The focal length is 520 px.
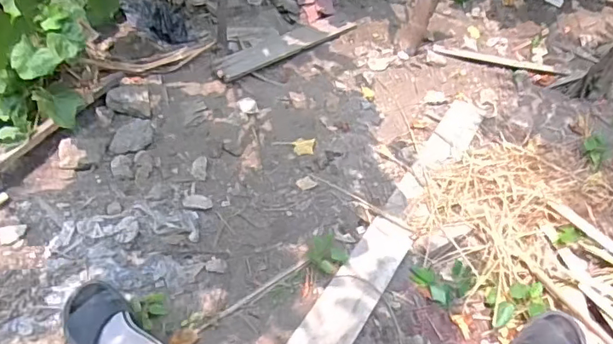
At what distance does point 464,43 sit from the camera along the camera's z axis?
186.4cm

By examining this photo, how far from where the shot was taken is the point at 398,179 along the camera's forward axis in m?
1.41

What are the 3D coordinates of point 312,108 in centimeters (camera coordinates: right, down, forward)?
(1.9, -18.8, 154.4)

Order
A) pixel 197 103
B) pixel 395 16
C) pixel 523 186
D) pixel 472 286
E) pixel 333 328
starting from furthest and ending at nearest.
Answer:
pixel 395 16 > pixel 197 103 > pixel 523 186 > pixel 472 286 > pixel 333 328

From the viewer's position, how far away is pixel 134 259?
3.758 feet

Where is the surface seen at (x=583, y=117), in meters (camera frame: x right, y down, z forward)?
(0.880, -0.172, 1.659)

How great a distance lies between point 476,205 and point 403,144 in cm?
30.5

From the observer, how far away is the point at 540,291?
3.702 feet

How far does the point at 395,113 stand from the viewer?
159.8 centimetres

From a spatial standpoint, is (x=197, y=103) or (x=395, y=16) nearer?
(x=197, y=103)

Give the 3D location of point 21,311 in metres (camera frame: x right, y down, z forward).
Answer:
(-0.560, 0.274, 1.027)

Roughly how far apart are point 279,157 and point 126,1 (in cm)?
73.7

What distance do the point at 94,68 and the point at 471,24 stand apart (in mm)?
1322

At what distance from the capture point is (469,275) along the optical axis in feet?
3.85

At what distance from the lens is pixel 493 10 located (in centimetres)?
197.9

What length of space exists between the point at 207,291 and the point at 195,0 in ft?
3.38

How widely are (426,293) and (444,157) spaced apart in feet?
1.54

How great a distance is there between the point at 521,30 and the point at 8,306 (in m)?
1.85

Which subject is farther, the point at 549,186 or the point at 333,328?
the point at 549,186

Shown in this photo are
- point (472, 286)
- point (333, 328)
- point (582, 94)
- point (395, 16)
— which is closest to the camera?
point (333, 328)

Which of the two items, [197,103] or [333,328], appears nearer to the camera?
[333,328]

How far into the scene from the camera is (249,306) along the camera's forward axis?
3.587 feet

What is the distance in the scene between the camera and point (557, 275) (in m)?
1.18
